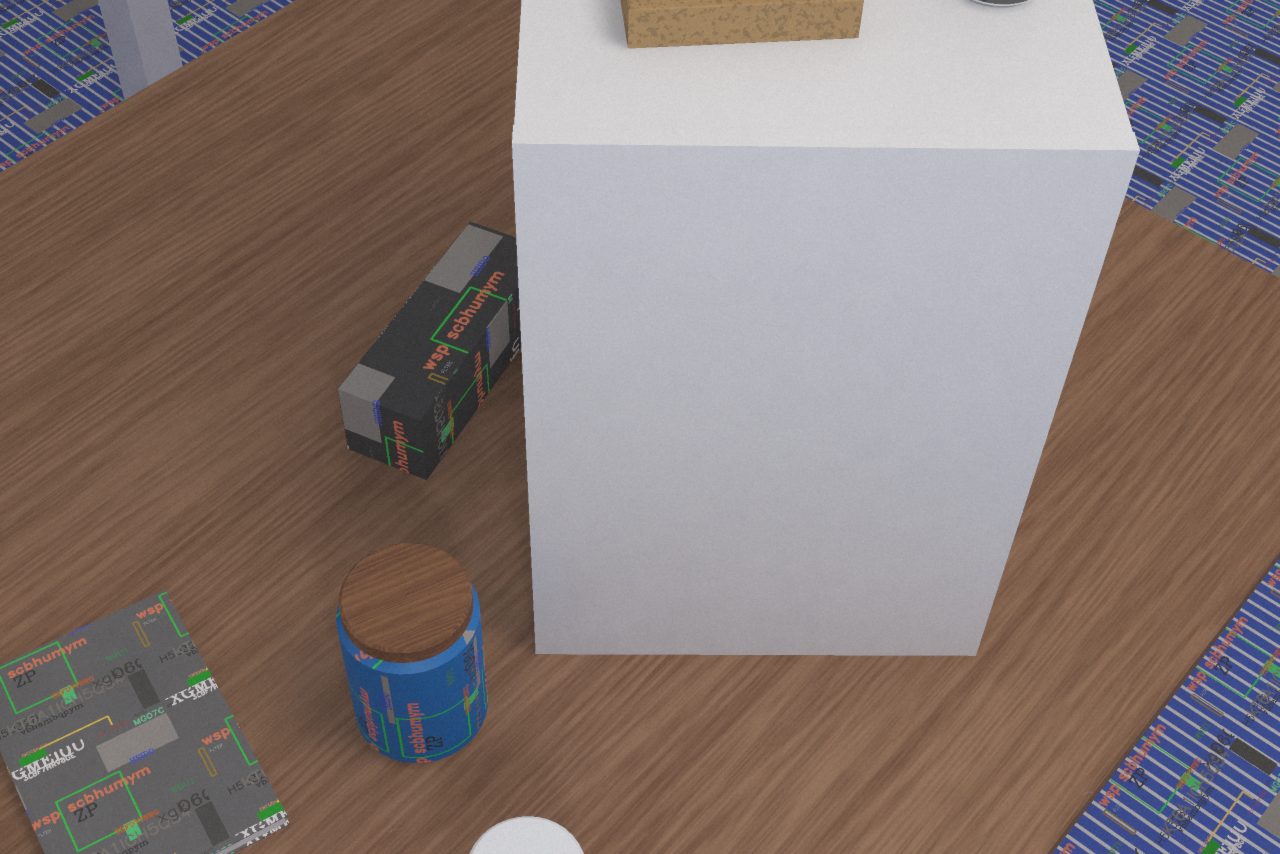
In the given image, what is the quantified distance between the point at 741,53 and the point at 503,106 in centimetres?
70.4

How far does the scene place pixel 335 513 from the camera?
1229 mm

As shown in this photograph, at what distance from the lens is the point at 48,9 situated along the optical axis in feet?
8.967

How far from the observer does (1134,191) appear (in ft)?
8.223

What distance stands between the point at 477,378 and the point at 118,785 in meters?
0.394

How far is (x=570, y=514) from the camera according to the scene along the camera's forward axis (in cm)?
103.4

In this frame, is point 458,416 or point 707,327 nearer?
point 707,327

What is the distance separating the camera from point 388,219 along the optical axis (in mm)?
1431

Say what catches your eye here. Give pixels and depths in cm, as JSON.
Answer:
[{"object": "box", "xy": [437, 356], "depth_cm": 123.6}]

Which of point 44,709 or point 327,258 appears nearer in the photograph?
point 44,709

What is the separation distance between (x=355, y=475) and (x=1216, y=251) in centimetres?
74.8

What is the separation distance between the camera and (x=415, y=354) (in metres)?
1.237

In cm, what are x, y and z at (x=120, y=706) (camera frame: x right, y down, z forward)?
(-34.3, 18.4, 110.7)

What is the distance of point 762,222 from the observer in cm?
84.9

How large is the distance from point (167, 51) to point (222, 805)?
1.683 metres

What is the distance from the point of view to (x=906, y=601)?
3.642 ft

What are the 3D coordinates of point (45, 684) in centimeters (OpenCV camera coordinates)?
(-39.5, 17.1, 111.7)

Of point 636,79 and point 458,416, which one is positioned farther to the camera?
point 458,416
